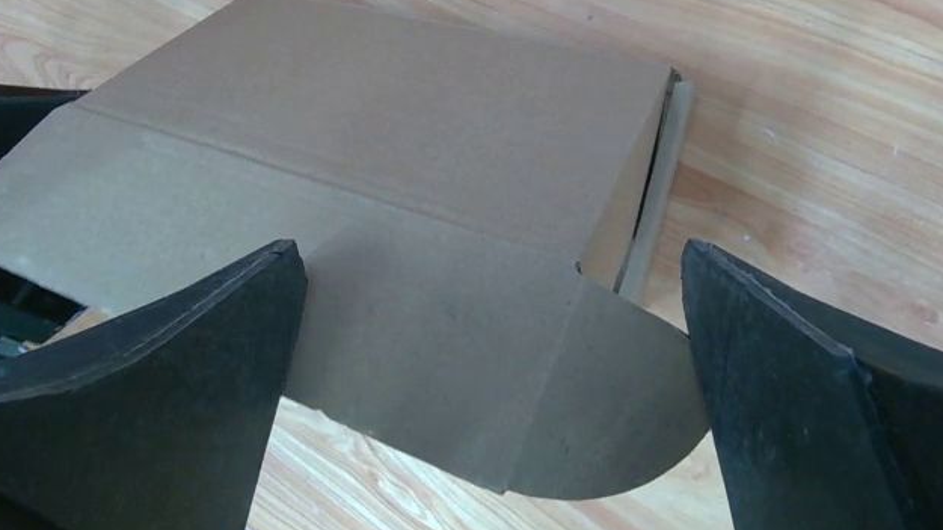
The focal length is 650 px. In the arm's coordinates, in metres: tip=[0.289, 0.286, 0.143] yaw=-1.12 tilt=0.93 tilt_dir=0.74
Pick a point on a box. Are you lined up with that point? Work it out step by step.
Box: at (424, 145)
Where the gripper would land if lowered vertically: (474, 255)
Error right in the image ≈ -0.027 m
Error up in the image ≈ 0.027 m
Image right, in the arm's axes = (cos(yaw), sin(yaw)) = (cos(-1.12), sin(-1.12)) = (0.436, -0.900)
Image up, in the arm's axes = (-sin(yaw), cos(yaw)) = (0.900, 0.436)
Move = error right × image right + error up × image up = -0.027 × (0.436, -0.900) + 0.027 × (0.900, 0.436) = (0.013, 0.036) m
New position = tip + move = (0.289, 0.286) + (0.013, 0.036) = (0.302, 0.322) m
Length of the move = √(0.013² + 0.036²) = 0.038 m
Lined up (within 0.02 m)? 0.038 ≥ 0.02, so no
